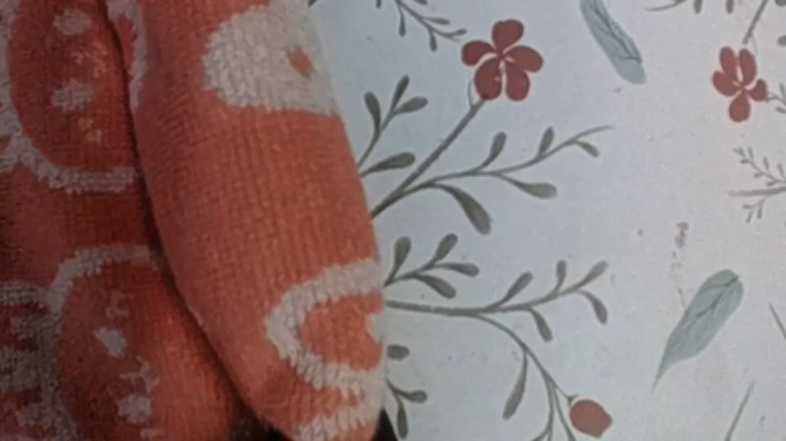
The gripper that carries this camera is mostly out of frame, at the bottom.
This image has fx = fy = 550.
Centering the tool tip on the towel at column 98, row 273 calls for a sideways translation of 4.2 centimetres to the left.
The TCP, moving up or down in the tool frame to center on the towel, needs to go 2.7 centimetres up.
To be level with the towel, the gripper must still advance 1.1 centimetres.
